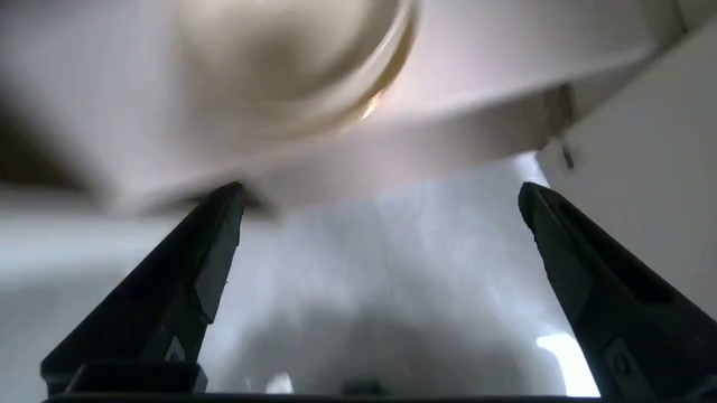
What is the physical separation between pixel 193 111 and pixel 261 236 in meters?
0.467

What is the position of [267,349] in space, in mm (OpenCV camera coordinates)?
(-173, 294, 714)

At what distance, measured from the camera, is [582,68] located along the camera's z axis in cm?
22.2

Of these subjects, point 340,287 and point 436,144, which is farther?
point 340,287

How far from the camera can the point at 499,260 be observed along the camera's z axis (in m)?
0.620

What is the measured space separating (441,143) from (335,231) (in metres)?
0.279

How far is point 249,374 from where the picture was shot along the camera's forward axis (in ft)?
2.363

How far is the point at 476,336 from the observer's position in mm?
620

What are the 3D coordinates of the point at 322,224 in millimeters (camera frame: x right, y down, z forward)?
(-65, 48, 704)

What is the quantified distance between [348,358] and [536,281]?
0.354 m

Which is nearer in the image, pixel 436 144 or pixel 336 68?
pixel 336 68

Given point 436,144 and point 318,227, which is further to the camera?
point 318,227

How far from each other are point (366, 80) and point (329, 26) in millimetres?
53

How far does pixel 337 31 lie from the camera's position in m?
0.272

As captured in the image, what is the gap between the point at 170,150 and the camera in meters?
0.296

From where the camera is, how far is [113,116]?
0.311 m

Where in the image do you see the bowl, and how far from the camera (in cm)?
(294,54), 27.9 cm

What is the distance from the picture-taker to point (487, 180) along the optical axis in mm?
634
